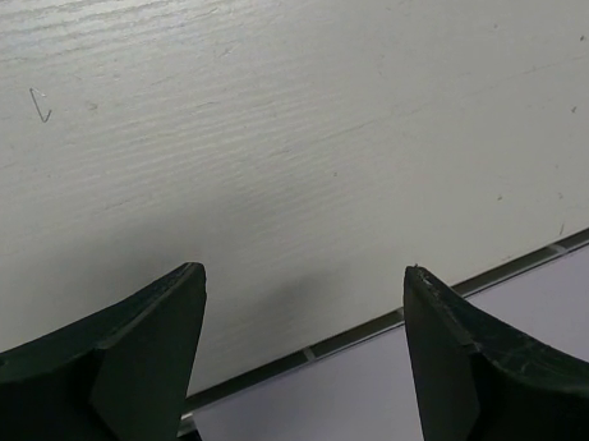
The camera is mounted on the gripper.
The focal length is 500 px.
[INFO] closest to lens, the point at 26,41 or the point at 243,330: the point at 26,41
[INFO] distance camera to the point at 102,423: 84 millimeters
[INFO] the point at 136,396 observed depth: 99 millimeters
[INFO] the point at 46,303 depth: 207 millimeters
[INFO] greater camera distance (the point at 555,142, the point at 17,248): the point at 555,142
